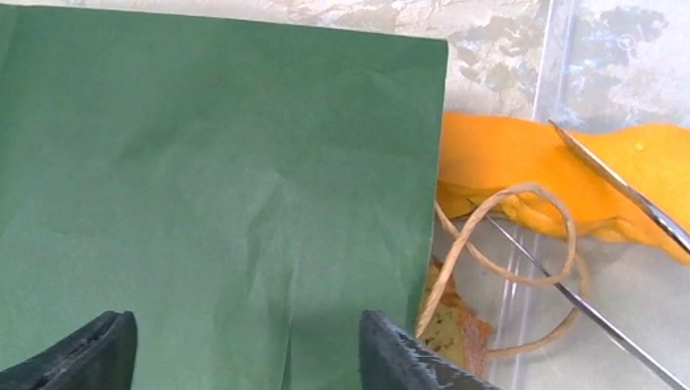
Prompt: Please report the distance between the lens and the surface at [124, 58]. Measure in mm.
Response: Approximately 264 millimetres.

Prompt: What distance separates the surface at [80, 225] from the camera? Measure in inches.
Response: I'd estimate 9.5 inches.

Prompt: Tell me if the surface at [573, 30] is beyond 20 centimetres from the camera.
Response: yes

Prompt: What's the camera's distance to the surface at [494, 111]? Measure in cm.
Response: 36.7 centimetres from the camera.

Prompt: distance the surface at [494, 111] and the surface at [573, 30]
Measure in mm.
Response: ~73 millimetres

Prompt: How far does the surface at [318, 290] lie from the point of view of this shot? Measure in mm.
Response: Close to 231 millimetres.

